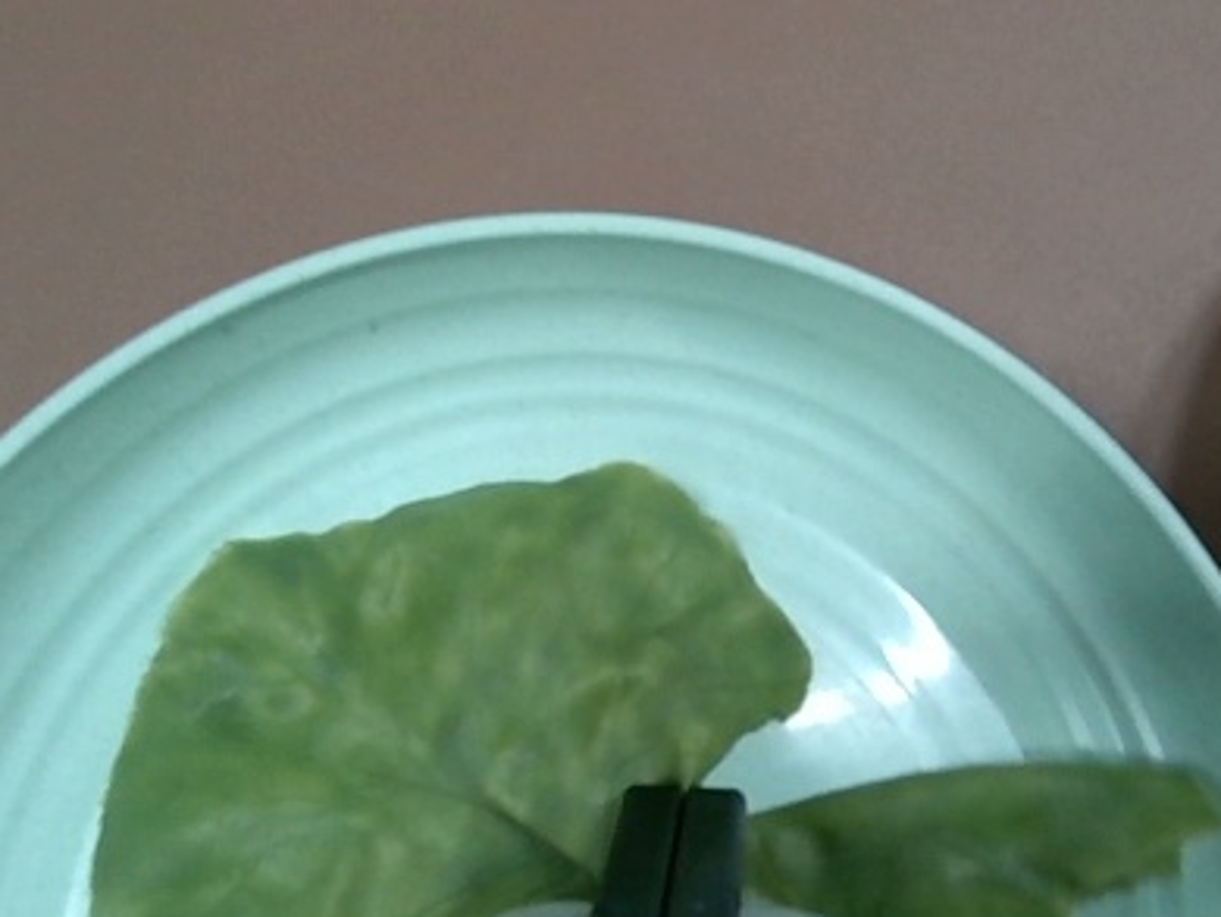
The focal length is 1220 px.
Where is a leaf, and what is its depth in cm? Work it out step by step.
Position in the image: (396, 721)
Endpoints: (108, 799), (804, 671)
Apparent size = √((804 − 108)² + (799 − 671)²) = 708 px
Actual size ≈ 9.5 cm
Depth = focal length × actual size / apparent size = 1220 × 9.5 / 708 = 16.4 cm
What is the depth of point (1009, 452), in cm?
17.4
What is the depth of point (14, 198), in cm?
19.5
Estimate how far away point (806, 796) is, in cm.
17.2
